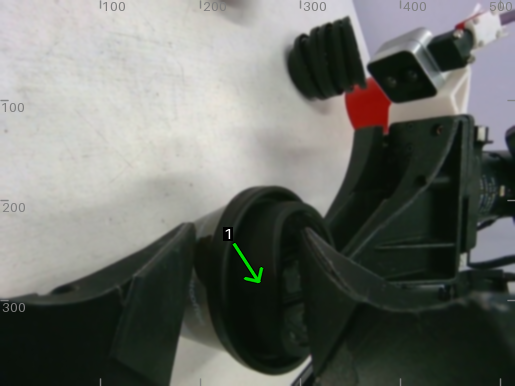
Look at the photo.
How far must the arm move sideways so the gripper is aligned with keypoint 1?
6 millimeters to the right

